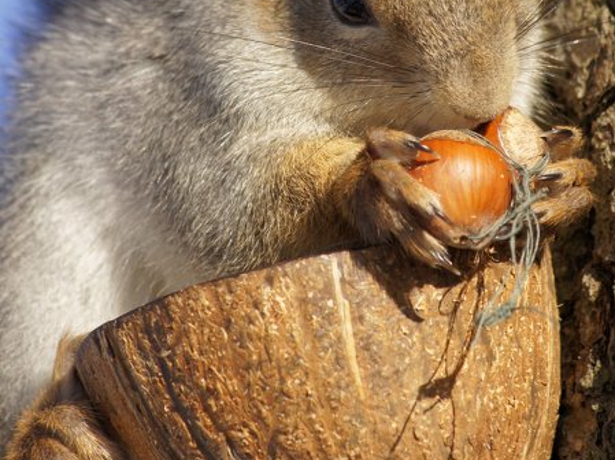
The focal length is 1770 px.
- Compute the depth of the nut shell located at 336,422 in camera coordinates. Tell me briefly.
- The nut shell located at 336,422 has a depth from the camera of 36.1 centimeters.
